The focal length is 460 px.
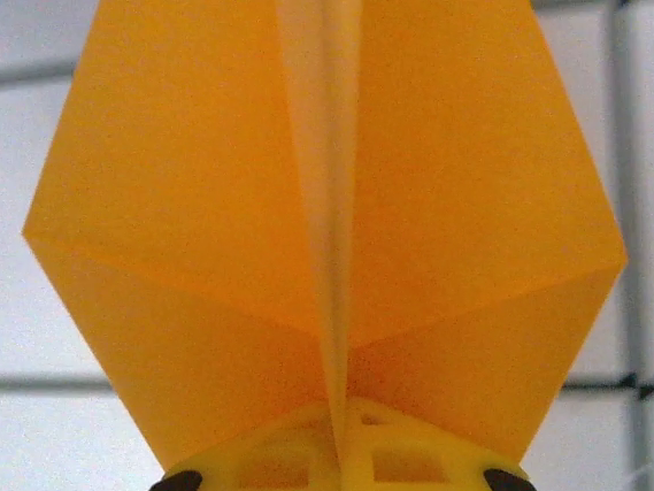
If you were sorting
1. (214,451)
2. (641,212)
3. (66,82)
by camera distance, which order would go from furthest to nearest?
(66,82), (641,212), (214,451)

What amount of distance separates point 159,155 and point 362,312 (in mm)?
42

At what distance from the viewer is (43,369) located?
145mm

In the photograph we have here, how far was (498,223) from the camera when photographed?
0.235ft

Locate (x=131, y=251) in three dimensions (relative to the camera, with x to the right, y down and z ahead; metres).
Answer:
(-0.031, 0.001, 0.071)

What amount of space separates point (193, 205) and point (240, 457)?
3.9 centimetres

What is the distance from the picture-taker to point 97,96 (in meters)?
0.077

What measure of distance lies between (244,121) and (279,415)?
5.1 cm

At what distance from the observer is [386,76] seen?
0.075m

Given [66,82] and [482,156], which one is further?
[66,82]

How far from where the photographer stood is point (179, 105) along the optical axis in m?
0.076

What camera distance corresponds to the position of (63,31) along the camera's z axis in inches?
5.69

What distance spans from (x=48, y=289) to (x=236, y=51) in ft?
0.361

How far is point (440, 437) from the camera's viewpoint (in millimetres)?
71

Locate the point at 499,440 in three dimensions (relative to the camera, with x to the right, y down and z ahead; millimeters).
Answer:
(32, 36, 83)

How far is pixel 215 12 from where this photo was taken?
7.9 centimetres

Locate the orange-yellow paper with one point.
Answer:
(329, 205)

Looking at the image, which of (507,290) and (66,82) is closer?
(507,290)
